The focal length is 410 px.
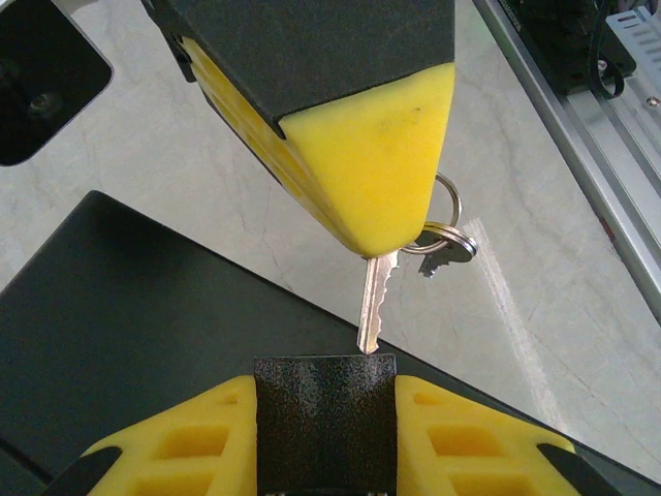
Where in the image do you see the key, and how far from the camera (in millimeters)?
(374, 300), 99 millimeters

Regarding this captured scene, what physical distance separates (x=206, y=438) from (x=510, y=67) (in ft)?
1.310

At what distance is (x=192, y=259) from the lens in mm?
125

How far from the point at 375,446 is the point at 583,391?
242 millimetres

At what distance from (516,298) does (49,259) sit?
0.275 metres

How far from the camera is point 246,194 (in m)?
0.330

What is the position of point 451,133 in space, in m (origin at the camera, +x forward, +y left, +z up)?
(0.340, -0.107, 0.097)

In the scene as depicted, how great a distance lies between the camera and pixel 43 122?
0.383 ft

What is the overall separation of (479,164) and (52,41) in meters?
0.298

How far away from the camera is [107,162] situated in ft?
1.153

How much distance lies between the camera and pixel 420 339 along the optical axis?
279mm

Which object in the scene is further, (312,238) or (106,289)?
(312,238)

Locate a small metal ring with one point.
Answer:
(454, 245)

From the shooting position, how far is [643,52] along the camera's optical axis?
14.06 inches

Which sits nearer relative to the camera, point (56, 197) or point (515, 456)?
point (515, 456)

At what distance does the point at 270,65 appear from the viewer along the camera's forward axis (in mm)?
66

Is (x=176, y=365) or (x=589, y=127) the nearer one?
(x=176, y=365)

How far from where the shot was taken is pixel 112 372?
113 mm

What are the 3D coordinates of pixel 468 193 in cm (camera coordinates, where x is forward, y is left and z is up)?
(31.8, -11.3, 4.4)
